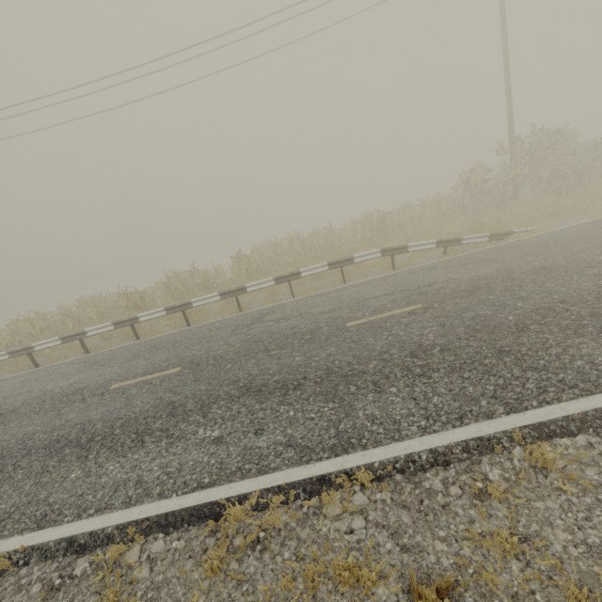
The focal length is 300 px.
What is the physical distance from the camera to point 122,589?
121 inches

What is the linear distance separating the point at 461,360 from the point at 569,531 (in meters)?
2.42

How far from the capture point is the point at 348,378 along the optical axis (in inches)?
200

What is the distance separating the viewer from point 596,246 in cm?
746

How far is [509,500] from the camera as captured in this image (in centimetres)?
290

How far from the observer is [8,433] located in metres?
6.42

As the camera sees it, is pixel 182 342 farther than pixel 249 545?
Yes

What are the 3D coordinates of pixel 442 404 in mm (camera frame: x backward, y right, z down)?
(-4027, 1894, 1391)

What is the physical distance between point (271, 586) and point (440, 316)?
17.1 feet

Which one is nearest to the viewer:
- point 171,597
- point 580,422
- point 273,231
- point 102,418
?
point 171,597

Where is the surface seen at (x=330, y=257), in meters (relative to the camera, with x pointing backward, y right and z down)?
(-16.05, 1.58, -2.33)

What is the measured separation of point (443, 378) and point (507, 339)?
1445 mm

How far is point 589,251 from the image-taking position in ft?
24.0

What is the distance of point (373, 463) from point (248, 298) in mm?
9583

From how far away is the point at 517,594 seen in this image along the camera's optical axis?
7.50ft

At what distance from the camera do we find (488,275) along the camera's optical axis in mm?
7605

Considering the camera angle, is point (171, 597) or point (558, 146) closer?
point (171, 597)

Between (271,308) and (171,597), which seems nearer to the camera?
(171,597)

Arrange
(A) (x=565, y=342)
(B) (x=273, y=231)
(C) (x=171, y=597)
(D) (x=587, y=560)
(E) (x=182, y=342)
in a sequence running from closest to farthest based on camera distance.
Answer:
(D) (x=587, y=560)
(C) (x=171, y=597)
(A) (x=565, y=342)
(E) (x=182, y=342)
(B) (x=273, y=231)

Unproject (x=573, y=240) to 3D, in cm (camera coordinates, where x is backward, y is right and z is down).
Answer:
(-841, 761, -170)

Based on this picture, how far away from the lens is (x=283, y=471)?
12.2ft

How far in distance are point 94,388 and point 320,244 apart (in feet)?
41.2
